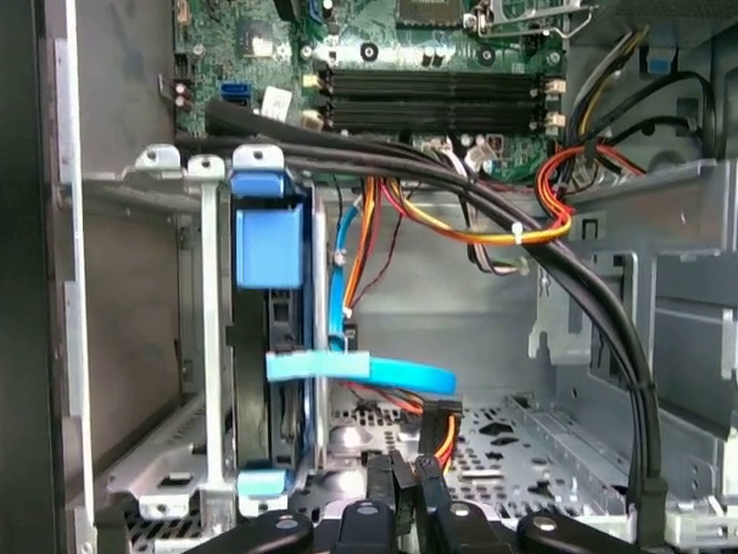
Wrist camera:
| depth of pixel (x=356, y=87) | 11.8 inches |
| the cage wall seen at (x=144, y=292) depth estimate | 10.3 inches |
